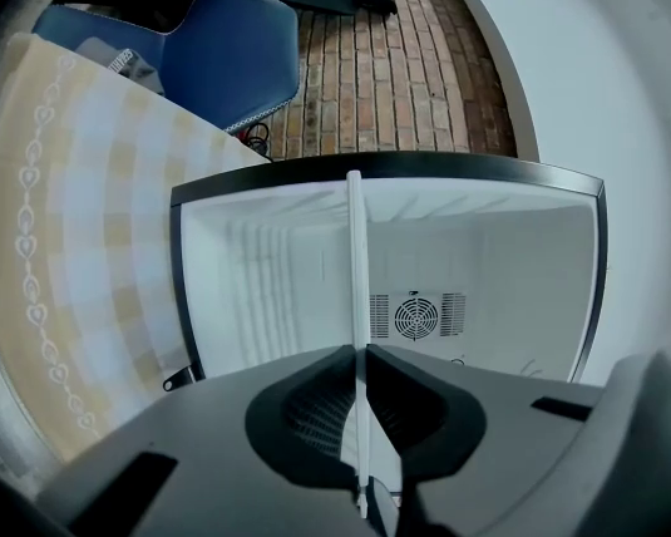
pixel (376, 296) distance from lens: 35.2 cm.
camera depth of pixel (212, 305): 19.8 cm.
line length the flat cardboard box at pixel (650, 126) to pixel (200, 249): Can't see any flat cardboard box.
